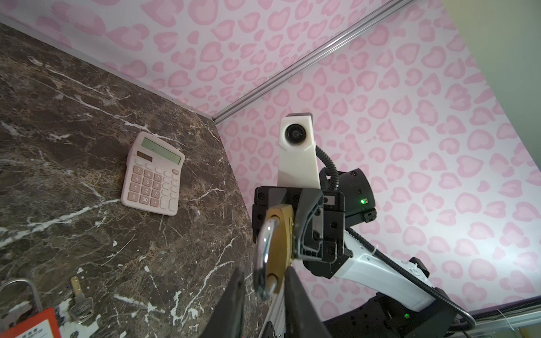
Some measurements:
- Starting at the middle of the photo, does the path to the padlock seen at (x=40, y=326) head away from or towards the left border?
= towards
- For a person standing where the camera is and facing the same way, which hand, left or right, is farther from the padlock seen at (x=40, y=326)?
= right
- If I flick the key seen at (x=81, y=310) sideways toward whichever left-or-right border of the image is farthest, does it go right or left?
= right
